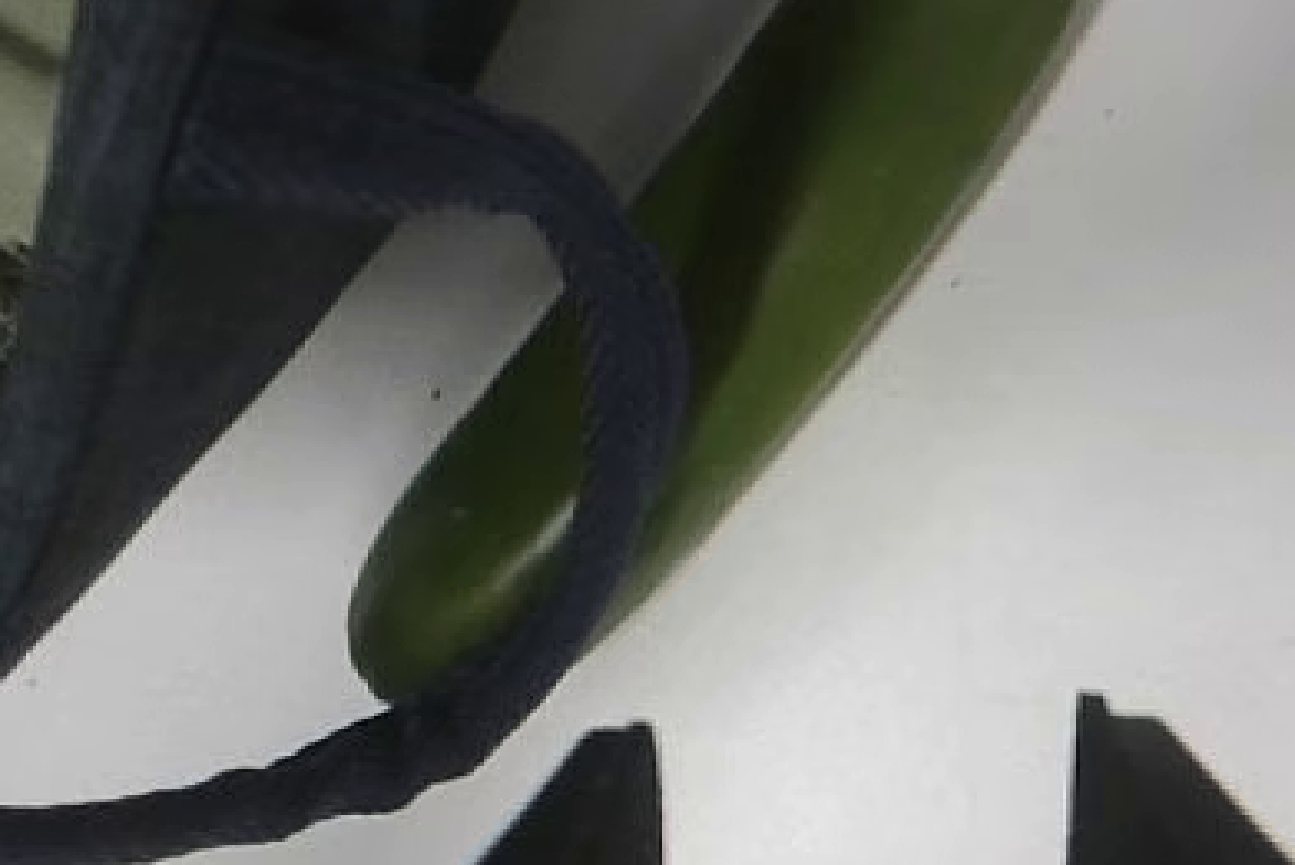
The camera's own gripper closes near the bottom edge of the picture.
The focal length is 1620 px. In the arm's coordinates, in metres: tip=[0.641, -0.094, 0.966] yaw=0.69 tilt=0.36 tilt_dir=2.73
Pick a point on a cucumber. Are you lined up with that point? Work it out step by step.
Cucumber: pixel (803, 193)
Spot straight below the gripper: (1002, 541)
Gap right in the image ≈ -0.027 m
Gap up in the image ≈ 0.057 m
Image right, in the arm's axes = (cos(yaw), sin(yaw)) = (cos(0.69), sin(0.69)) = (0.771, 0.637)
Image up, in the arm's axes = (-sin(yaw), cos(yaw)) = (-0.637, 0.771)
Move = gap right × image right + gap up × image up = -0.027 × (0.771, 0.637) + 0.057 × (-0.637, 0.771) = (-0.057, 0.027) m
Goal = tip + move = (0.641, -0.094) + (-0.057, 0.027) = (0.584, -0.067) m
Distance to move = √((-0.057)² + 0.027²) = 0.063 m
Lined up (within 0.02 m)? 0.063 ≥ 0.02, so no
